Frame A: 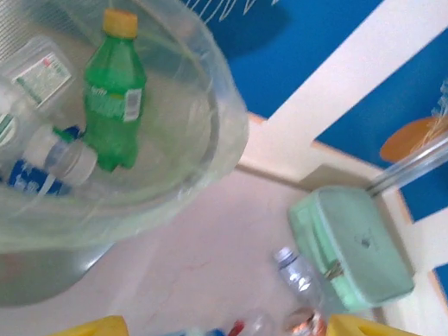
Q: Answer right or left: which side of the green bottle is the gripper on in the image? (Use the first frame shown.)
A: right
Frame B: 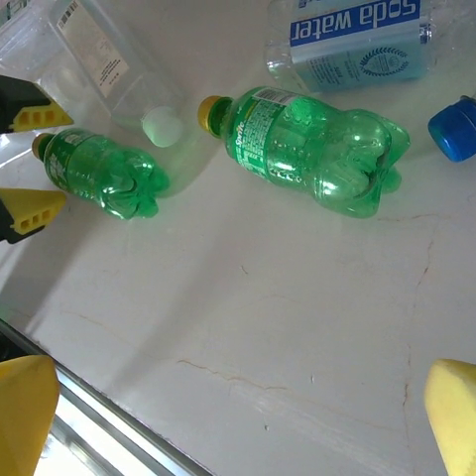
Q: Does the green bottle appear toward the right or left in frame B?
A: right
